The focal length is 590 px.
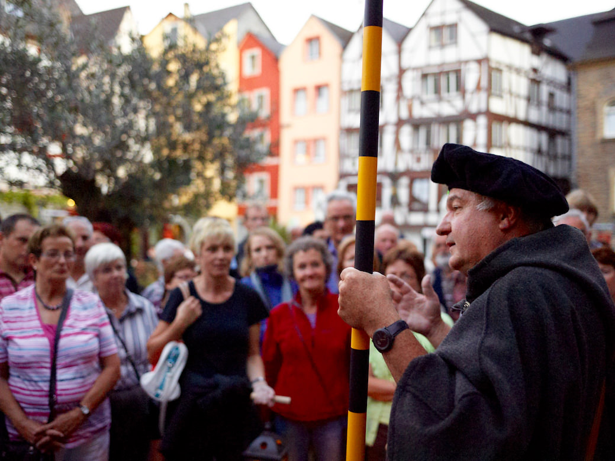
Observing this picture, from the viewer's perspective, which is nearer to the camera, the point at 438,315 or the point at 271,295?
the point at 438,315

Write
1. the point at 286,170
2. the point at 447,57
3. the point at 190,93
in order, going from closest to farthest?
the point at 190,93 < the point at 447,57 < the point at 286,170

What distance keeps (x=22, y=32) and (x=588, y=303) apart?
10.3 metres

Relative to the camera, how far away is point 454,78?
26.3 meters

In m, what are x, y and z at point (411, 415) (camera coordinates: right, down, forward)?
(0.27, 0.48, 1.54)

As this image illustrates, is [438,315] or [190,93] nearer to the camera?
[438,315]

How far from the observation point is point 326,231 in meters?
6.13

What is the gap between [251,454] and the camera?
333 cm

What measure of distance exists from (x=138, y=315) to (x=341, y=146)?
2574cm

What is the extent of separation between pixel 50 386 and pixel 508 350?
2831mm

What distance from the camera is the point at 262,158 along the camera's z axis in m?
14.8

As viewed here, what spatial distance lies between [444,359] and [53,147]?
1095 cm

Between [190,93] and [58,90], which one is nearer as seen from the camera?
[58,90]

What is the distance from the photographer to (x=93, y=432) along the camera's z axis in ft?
11.8

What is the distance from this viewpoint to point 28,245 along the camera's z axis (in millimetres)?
3780

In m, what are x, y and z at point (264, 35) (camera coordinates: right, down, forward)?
(-2.54, -11.44, 34.94)

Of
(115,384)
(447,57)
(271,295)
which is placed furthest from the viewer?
(447,57)

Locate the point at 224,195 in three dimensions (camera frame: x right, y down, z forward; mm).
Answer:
(-2017, -850, 14470)

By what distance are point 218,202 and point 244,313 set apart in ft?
36.3

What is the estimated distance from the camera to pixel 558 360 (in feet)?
4.93

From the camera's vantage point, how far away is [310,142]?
31.0 metres

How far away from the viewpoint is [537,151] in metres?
27.4

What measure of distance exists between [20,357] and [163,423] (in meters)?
1.00
